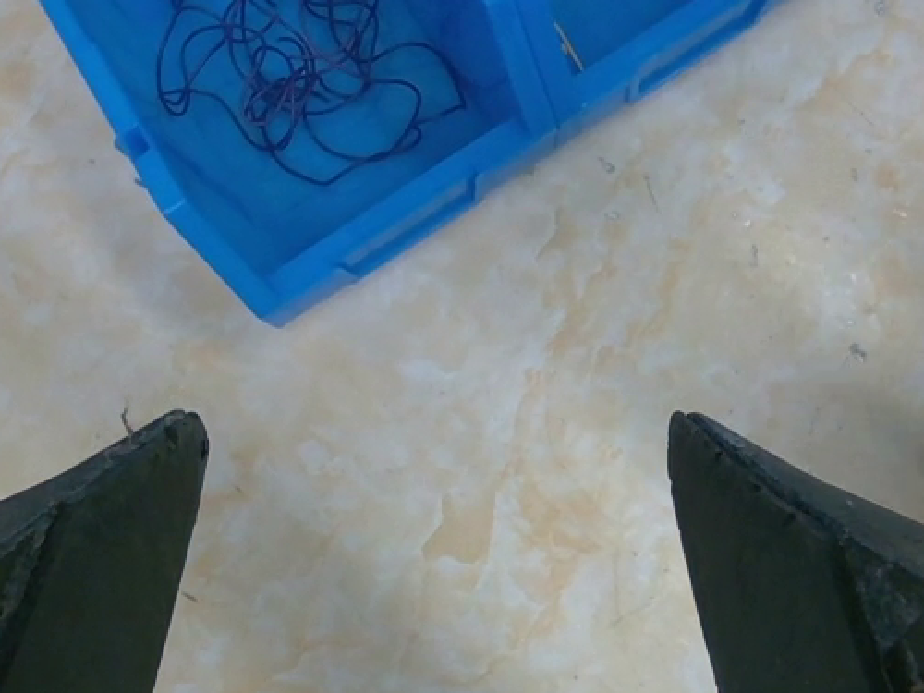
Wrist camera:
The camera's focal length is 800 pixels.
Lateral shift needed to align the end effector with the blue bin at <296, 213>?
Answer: Estimate: 0.069 m to the left.
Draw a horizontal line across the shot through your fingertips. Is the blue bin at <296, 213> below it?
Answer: No.
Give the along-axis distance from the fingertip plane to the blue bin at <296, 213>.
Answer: Around 0.221 m forward.
